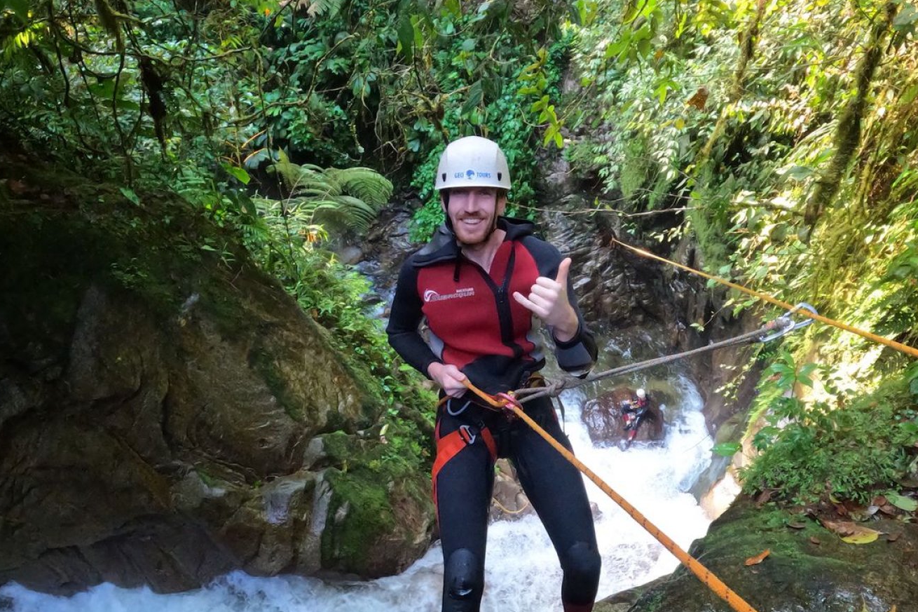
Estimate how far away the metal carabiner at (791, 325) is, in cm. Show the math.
Opposite edges: (760, 341), (813, 306)
Actual size ≈ 28.1 cm
Size in the image = √((813 − 760)² + (341 − 306)²) = 64 px
Focal length ≈ 690 px
Depth = focal length × actual size / size in the image = 690 × 28.1 / 64 = 303.0 cm
